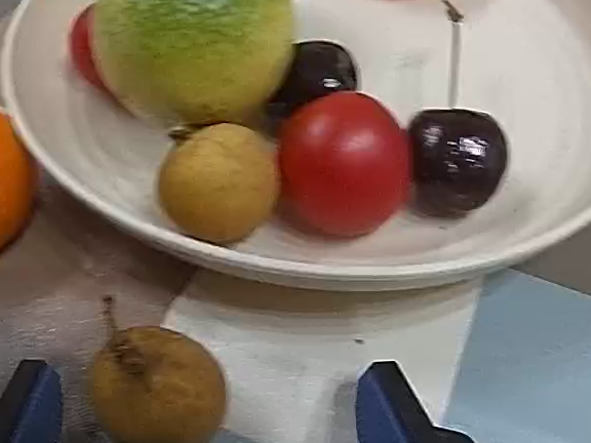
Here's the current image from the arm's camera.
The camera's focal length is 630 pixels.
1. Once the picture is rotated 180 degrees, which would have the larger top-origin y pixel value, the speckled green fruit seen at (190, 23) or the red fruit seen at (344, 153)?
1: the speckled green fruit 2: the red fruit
1
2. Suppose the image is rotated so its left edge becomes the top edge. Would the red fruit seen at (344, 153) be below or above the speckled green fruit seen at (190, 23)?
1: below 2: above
1
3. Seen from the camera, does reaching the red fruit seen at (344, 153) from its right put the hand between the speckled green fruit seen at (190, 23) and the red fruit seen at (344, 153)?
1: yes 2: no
2
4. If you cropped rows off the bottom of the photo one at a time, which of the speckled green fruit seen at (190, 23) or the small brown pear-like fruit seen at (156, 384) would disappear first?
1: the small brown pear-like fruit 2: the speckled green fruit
1
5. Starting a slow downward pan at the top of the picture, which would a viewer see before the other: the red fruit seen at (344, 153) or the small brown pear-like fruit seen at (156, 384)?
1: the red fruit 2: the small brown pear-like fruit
1
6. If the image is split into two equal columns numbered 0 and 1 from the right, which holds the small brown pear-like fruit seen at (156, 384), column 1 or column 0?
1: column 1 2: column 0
1
